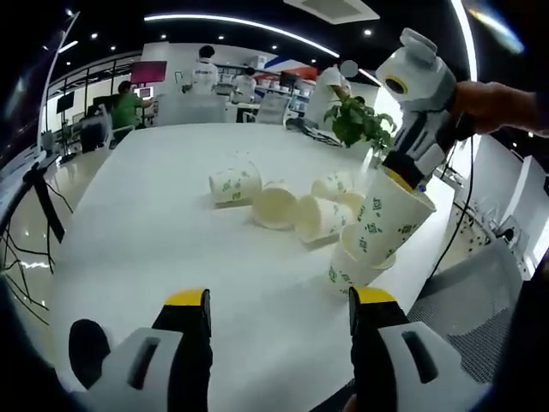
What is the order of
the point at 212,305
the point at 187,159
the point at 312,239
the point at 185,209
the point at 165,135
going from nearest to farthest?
the point at 212,305
the point at 312,239
the point at 185,209
the point at 187,159
the point at 165,135

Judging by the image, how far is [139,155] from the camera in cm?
46.5

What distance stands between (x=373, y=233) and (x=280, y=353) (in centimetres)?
15.3

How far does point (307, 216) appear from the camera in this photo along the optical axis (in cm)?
28.0

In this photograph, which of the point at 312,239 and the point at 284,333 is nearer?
the point at 284,333

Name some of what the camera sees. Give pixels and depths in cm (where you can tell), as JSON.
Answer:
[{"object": "grey mesh chair", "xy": [467, 287]}, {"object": "tilted paper cup", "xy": [386, 219], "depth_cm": 13.3}, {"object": "potted plant", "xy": [356, 120], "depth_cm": 69.8}, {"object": "white table", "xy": [146, 215], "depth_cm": 26.4}]

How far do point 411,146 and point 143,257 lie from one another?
0.357 m

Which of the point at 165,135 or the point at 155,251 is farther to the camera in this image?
the point at 165,135

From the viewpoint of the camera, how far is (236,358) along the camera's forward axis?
0.129 meters

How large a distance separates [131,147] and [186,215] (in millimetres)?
553

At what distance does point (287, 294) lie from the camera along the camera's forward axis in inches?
8.12

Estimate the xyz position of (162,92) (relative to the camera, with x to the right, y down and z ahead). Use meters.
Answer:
(-2.822, -2.739, 3.071)

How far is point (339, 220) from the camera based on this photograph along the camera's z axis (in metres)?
0.276

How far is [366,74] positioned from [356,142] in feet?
18.283

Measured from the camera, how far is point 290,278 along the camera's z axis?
0.228m

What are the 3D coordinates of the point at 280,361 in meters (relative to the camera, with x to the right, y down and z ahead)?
(0.002, 0.158, 0.133)

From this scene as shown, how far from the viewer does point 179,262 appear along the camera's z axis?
210 millimetres

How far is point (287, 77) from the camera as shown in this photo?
3.285 m
